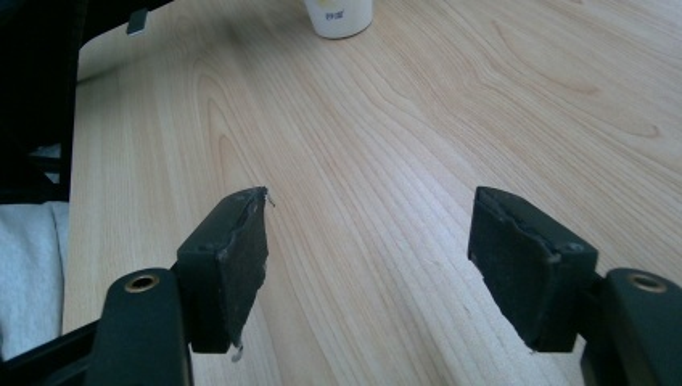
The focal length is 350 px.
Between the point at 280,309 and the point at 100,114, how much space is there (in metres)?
0.27

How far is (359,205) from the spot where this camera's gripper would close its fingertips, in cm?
9.3

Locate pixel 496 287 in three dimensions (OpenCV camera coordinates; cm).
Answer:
(4.0, 2.4, 8.8)

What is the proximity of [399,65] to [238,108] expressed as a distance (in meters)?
0.13

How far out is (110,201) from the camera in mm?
253

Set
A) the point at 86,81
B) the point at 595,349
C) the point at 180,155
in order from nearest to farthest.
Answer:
the point at 595,349, the point at 180,155, the point at 86,81

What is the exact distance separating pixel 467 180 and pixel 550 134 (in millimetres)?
58

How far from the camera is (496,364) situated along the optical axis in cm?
14.8

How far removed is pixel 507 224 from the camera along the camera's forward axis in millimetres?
81

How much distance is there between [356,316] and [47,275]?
0.22m

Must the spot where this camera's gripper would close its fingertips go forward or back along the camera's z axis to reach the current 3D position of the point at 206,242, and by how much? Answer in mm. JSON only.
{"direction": "back", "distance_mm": 42}

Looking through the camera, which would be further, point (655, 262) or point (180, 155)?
point (180, 155)

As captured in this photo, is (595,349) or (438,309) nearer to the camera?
(595,349)

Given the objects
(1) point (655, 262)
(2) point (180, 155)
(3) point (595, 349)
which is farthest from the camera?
(2) point (180, 155)

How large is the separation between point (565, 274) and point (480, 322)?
103 millimetres

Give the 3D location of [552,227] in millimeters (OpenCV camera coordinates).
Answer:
(46, 8, 76)

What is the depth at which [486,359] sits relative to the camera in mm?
150

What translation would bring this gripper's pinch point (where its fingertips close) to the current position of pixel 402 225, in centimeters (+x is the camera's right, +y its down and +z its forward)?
(2.5, 1.2, 8.0)

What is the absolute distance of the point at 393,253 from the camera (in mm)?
185

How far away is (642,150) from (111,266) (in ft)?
1.04

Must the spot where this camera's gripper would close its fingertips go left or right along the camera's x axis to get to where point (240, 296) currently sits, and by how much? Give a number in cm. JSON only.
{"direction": "left", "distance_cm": 3.1}

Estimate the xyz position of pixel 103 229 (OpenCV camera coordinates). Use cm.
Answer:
(-16.3, 2.5, 24.0)

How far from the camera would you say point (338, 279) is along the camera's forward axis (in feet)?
0.60

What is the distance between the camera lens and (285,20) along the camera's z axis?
33.3 cm

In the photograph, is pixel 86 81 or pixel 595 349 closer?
pixel 595 349

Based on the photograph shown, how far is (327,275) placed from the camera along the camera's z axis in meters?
0.19

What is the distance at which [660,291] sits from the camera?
61 millimetres
